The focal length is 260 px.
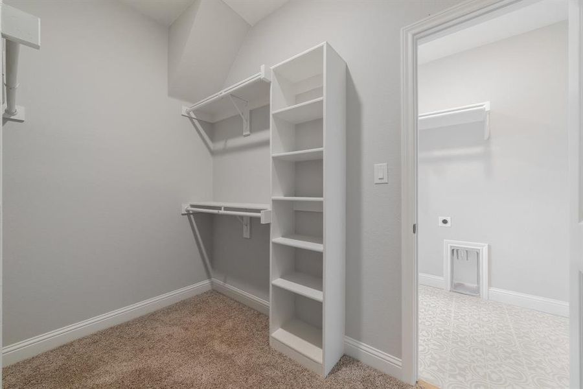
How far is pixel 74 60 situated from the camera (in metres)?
1.85

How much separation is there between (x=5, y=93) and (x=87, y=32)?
31.8 inches

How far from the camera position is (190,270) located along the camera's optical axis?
8.27 feet

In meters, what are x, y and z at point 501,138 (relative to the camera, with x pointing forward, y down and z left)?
(2.44, -0.53, -1.99)

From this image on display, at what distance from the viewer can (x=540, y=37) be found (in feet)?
7.42

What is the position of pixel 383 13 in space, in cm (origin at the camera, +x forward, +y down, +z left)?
(156, -110, -56)

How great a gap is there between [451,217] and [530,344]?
49.1 inches

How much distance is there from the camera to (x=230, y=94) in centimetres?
216

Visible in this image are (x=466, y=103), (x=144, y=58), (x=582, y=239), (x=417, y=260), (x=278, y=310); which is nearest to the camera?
(x=582, y=239)

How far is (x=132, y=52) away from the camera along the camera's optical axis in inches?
84.3

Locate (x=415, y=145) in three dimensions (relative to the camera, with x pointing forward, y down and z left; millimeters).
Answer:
(1467, -278, -705)

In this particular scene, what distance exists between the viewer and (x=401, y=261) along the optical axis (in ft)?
4.90

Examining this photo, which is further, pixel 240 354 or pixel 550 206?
pixel 550 206

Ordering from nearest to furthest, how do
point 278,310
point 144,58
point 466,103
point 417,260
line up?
point 417,260 → point 278,310 → point 144,58 → point 466,103

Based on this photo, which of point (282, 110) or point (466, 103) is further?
point (466, 103)

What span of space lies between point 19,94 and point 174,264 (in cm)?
163

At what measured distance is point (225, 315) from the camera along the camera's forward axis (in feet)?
7.14

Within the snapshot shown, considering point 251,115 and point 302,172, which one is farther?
point 251,115

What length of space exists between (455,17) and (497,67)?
1575 millimetres

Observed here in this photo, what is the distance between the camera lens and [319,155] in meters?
1.70

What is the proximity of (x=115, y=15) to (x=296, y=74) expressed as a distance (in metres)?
1.54

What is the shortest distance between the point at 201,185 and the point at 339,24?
184 cm

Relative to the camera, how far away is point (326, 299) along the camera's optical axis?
1.53 m
